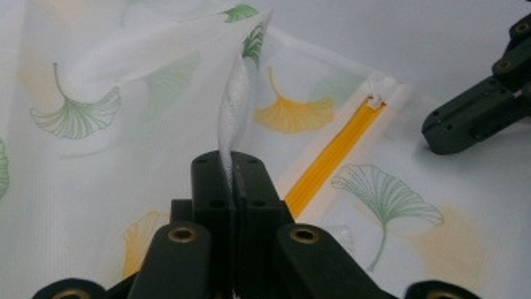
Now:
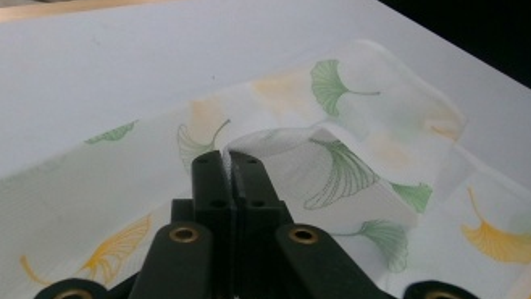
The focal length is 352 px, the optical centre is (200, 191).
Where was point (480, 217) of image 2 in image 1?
[275, 93]
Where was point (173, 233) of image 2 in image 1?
on the gripper
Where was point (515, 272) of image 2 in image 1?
[303, 140]
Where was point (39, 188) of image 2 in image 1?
out of view
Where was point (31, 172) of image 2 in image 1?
out of view
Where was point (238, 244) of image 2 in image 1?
on the gripper
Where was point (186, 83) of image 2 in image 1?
out of view
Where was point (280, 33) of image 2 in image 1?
out of view
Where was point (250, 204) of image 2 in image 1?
on the gripper
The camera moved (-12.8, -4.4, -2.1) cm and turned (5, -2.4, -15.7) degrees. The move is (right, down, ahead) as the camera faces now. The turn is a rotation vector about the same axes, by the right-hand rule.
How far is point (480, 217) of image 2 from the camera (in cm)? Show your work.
Same point in image 1: (275, 93)
Lens distortion: small
With the camera's turn undone = (275, 93) rotated by (-5, 2.4, 15.7) degrees = (308, 150)
Shift in x = 308 − 480 = -172 px
Pixels from centre = 308 − 200 = 108 px
Depth = (focal length × move right − pixels from centre × move ahead) ÷ shift = (352 × (-12.8) − 108 × (-2.1)) ÷ (-172) = (-4505.6 − (-226.8)) ÷ (-172) = -4278.8 ÷ (-172) = 24.9 cm
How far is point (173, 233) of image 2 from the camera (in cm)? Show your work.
Same point in image 1: it moves with the camera, so can't triangulate
Depth by eye ≈ 8.0 cm
